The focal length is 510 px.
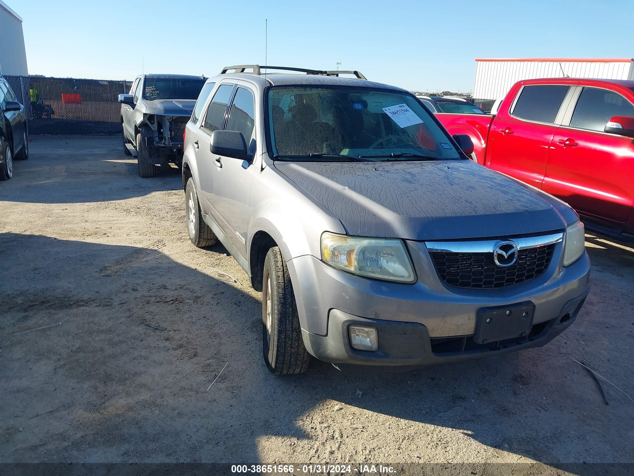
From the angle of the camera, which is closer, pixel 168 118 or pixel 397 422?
pixel 397 422

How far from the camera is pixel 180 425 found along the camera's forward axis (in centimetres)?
268

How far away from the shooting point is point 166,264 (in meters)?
5.00

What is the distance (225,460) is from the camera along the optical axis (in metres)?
2.46

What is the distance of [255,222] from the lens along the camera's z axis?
3205 millimetres

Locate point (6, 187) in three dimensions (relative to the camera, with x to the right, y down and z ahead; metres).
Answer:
(-5.14, -0.84, 8.52)

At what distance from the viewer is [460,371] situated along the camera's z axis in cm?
326

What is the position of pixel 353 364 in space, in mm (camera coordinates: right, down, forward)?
(184, 632, 2582)

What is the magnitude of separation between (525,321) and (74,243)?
4766mm

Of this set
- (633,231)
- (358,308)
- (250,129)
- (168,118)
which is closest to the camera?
(358,308)

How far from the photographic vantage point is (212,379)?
311 cm

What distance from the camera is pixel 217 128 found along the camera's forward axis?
4520 millimetres

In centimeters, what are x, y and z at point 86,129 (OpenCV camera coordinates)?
(-810, -380, 1805)

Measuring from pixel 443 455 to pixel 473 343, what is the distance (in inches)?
22.3

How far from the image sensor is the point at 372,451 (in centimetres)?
255

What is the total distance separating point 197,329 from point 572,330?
9.19 ft

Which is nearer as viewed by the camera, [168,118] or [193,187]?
[193,187]

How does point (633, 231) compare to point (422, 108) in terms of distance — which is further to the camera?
point (633, 231)

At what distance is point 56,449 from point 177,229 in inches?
157

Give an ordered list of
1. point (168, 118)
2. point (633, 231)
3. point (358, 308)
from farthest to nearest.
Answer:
point (168, 118) → point (633, 231) → point (358, 308)

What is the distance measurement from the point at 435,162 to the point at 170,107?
262 inches

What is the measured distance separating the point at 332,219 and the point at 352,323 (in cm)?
51

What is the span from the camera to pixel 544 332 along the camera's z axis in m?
2.79
